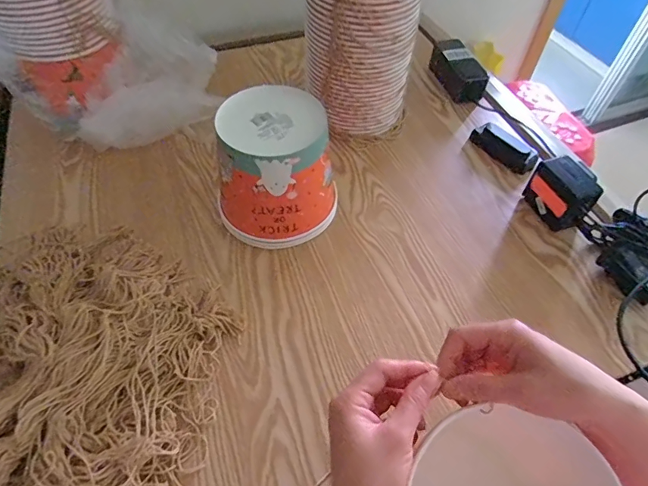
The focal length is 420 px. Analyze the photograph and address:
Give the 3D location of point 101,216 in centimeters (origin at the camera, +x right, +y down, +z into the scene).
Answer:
(-30.8, -3.7, 58.6)

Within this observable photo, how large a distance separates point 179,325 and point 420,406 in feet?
0.942

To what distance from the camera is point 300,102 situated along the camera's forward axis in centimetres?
52.4

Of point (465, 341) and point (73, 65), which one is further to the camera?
point (73, 65)

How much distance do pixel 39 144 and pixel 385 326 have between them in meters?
0.590

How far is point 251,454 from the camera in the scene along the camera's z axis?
1.382 ft

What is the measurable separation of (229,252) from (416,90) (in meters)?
0.468

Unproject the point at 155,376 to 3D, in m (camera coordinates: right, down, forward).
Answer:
(-0.171, 0.135, 0.430)

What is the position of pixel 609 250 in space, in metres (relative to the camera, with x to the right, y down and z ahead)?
(0.372, 0.009, 0.552)

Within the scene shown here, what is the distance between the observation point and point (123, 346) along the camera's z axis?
1.418ft

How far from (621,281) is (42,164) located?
81.6 centimetres

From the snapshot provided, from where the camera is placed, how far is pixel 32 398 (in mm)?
391

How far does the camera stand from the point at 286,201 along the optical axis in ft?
1.674

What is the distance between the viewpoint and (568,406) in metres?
0.299

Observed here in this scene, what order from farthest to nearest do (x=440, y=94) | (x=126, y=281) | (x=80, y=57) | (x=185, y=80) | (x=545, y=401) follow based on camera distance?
(x=440, y=94), (x=185, y=80), (x=80, y=57), (x=126, y=281), (x=545, y=401)

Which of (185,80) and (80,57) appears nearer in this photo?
(80,57)

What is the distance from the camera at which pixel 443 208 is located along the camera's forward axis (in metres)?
0.619

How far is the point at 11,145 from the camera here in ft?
2.152

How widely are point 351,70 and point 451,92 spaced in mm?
268

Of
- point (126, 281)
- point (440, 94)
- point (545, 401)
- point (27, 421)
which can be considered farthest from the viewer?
point (440, 94)

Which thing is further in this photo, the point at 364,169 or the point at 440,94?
the point at 440,94

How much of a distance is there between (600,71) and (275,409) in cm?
265.7

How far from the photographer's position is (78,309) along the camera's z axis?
0.444m
